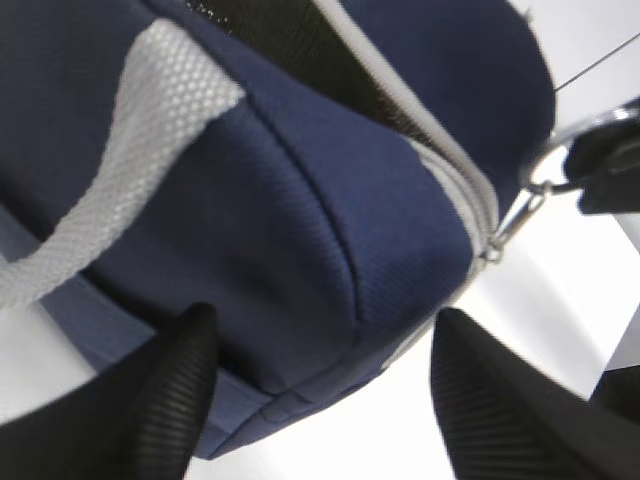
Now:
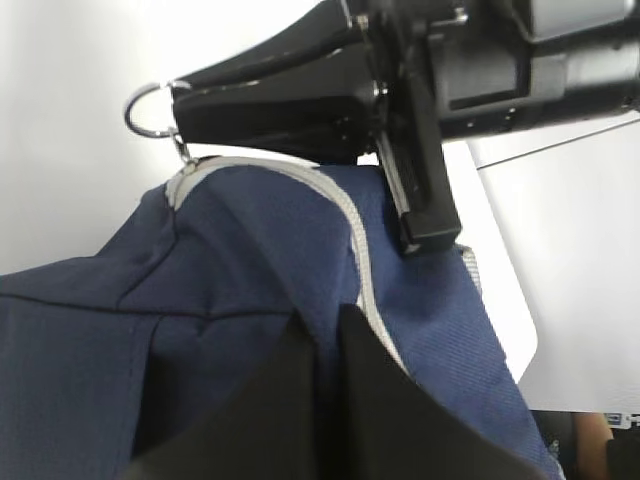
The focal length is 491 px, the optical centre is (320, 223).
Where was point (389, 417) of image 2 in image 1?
on the gripper
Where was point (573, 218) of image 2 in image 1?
out of view
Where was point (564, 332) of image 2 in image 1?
out of view
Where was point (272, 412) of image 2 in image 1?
on the gripper
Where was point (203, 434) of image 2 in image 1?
on the gripper
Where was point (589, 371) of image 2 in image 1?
out of view
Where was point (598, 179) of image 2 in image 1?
out of view
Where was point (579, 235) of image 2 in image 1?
out of view
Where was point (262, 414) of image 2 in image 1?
on the gripper
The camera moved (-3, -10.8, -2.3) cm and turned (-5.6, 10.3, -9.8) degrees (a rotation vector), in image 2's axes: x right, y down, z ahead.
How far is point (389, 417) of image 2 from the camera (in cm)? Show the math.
Match in image 1: it moves with the camera, so can't triangulate
Depth by eye ≈ 7.2 cm
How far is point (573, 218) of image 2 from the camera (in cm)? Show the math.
Match in image 1: out of view, so can't triangulate
Depth by eye ≈ 61.0 cm
